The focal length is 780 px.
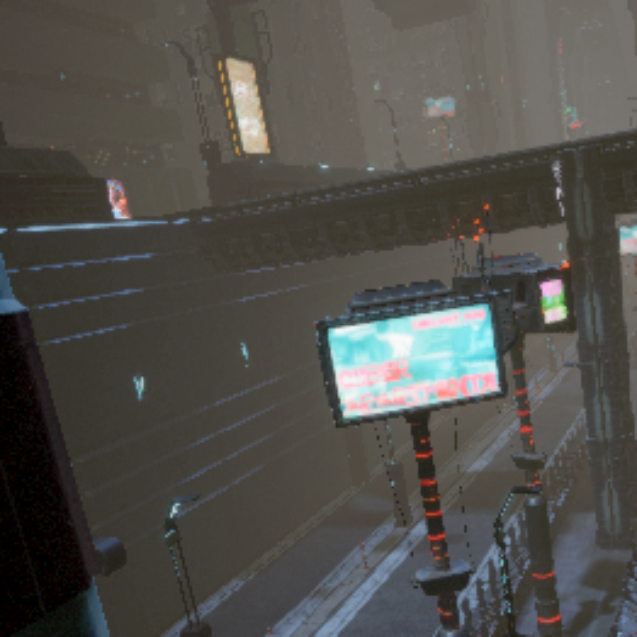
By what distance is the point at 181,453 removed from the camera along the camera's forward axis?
82.6 feet

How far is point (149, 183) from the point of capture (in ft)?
140

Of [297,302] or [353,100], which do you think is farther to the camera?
[353,100]

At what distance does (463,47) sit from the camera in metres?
72.7

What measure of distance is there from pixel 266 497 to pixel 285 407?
144 inches

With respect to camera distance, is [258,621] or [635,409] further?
[635,409]

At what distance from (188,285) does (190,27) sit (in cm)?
3019

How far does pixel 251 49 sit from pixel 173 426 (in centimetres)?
1996

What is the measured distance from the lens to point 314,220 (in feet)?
83.6

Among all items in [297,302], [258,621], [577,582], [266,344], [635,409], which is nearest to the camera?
[577,582]

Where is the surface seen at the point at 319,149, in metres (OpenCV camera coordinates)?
(0.56, -11.33, 57.91)

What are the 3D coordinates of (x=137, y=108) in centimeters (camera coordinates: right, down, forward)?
(-851, -993, 4290)

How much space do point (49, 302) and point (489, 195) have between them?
12.2 meters

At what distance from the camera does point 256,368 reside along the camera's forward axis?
97.8 feet

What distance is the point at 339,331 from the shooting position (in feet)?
36.5

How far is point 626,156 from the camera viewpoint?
20.4 m

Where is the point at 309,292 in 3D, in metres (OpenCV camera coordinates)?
(-0.15, -0.84, 33.56)

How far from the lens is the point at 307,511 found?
31540mm

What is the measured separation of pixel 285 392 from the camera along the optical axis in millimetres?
30918

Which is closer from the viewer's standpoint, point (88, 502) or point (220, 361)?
point (88, 502)

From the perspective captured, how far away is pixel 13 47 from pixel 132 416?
1998cm

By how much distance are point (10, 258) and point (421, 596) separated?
14120 mm

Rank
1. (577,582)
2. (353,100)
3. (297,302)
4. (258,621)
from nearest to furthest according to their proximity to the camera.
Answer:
(577,582)
(258,621)
(297,302)
(353,100)
